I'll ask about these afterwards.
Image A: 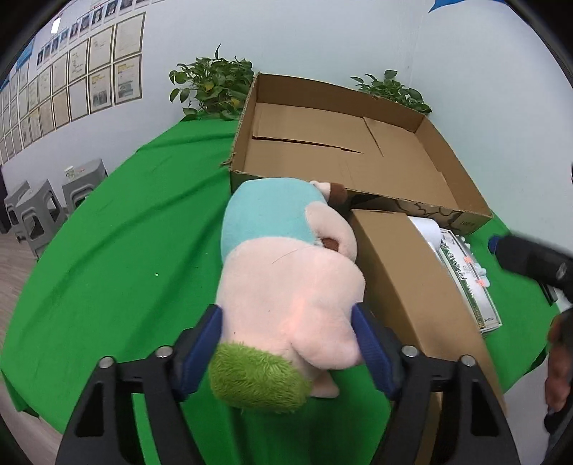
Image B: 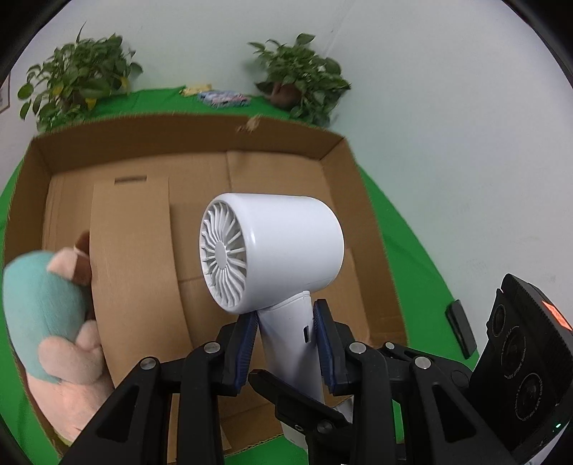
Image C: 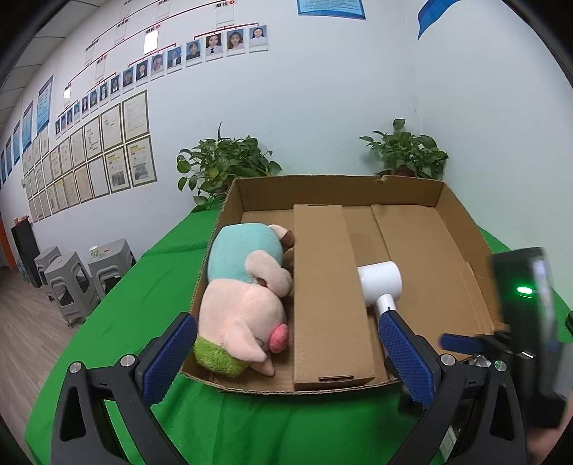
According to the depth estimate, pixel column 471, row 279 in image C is 11.6 inches from the camera.
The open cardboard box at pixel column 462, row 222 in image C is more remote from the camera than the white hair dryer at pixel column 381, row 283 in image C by 2.9 inches.
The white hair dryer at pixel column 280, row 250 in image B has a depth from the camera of 3.6 inches.
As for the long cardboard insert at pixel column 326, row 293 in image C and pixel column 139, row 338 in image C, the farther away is pixel column 139, row 338 in image C.
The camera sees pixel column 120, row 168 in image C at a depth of 44.9 inches.
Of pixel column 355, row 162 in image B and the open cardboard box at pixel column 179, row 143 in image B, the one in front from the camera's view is the open cardboard box at pixel column 179, row 143 in image B.
